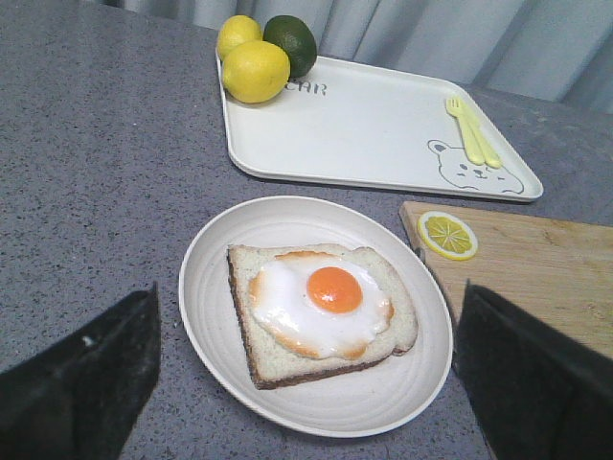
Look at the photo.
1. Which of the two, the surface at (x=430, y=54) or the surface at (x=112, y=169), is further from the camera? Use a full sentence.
Between the surface at (x=430, y=54) and the surface at (x=112, y=169), the more distant from the lens is the surface at (x=430, y=54).
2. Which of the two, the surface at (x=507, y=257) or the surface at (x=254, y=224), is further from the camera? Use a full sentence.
Between the surface at (x=507, y=257) and the surface at (x=254, y=224), the more distant from the lens is the surface at (x=507, y=257).
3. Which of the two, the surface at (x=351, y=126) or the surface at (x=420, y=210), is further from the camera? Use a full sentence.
Between the surface at (x=351, y=126) and the surface at (x=420, y=210), the more distant from the lens is the surface at (x=351, y=126).
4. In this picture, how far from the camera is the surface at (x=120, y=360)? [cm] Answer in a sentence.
The camera's distance to the surface at (x=120, y=360) comes out to 8.3 cm.
